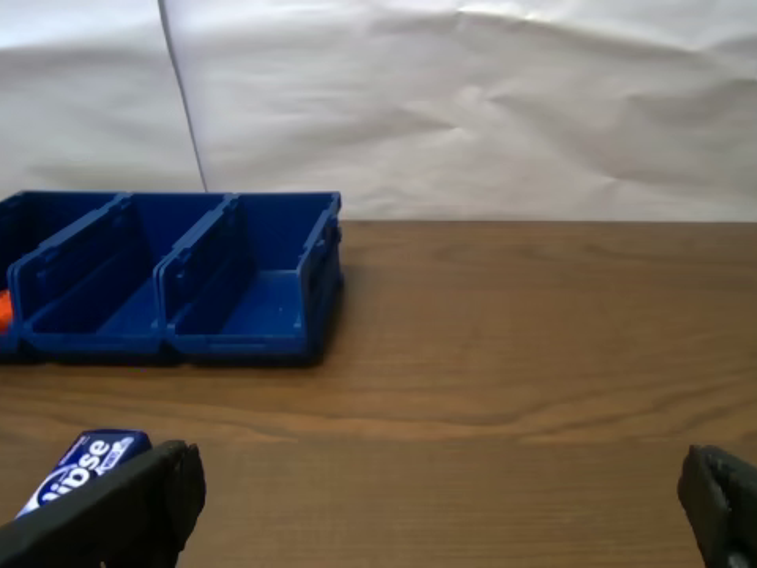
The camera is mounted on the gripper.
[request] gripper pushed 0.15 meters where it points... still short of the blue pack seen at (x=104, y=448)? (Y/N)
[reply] N
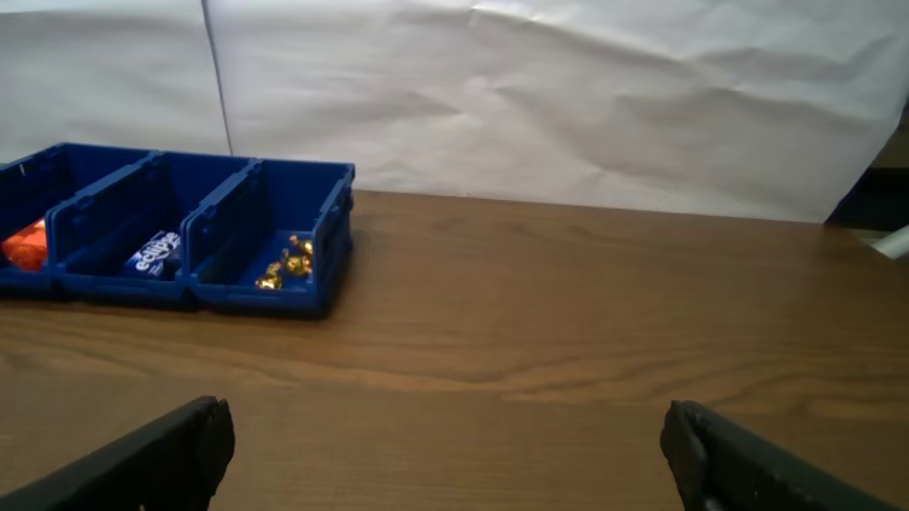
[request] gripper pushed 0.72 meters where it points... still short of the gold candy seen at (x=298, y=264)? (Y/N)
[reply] N
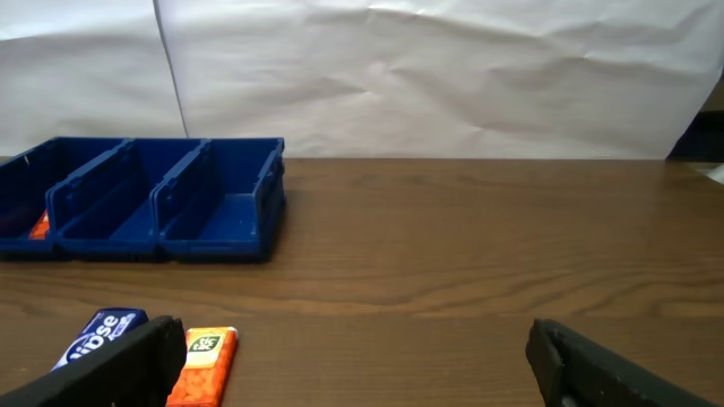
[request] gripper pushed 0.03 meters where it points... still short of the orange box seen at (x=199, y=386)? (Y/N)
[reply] Y
